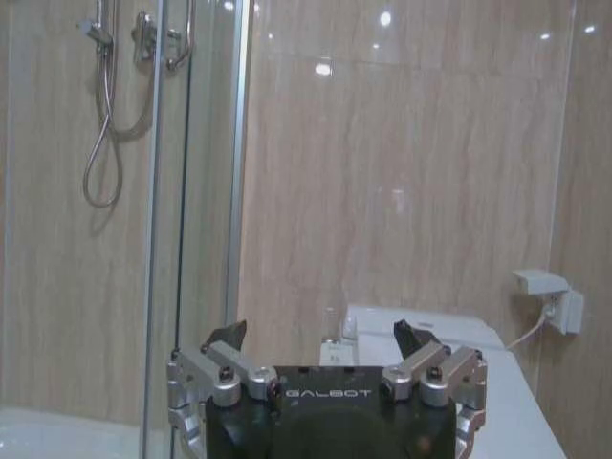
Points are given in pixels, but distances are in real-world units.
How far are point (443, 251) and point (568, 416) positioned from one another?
48.9 cm

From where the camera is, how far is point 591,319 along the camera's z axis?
0.837 meters

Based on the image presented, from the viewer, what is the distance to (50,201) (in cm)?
104.0

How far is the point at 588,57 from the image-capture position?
904 mm

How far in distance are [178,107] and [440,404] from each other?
0.700 metres

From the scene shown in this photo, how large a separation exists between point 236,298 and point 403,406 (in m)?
0.979

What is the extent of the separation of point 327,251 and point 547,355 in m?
0.746

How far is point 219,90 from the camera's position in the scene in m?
0.919

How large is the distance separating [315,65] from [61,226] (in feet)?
3.131

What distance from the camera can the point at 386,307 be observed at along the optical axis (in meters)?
1.026

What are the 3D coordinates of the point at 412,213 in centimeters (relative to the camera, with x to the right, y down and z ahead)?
(33.5, -5.6, 101.5)

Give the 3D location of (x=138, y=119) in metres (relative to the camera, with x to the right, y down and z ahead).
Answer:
(-0.580, -0.297, 1.025)

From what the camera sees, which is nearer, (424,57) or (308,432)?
(308,432)

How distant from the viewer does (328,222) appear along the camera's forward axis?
102.9cm

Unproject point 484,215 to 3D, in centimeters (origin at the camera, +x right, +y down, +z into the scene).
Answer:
(56.8, -5.2, 100.4)

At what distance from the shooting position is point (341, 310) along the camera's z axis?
3.393 ft

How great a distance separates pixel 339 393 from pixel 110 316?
115.2cm

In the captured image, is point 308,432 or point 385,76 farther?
point 385,76

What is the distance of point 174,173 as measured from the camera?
668 millimetres

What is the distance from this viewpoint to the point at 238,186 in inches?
39.95
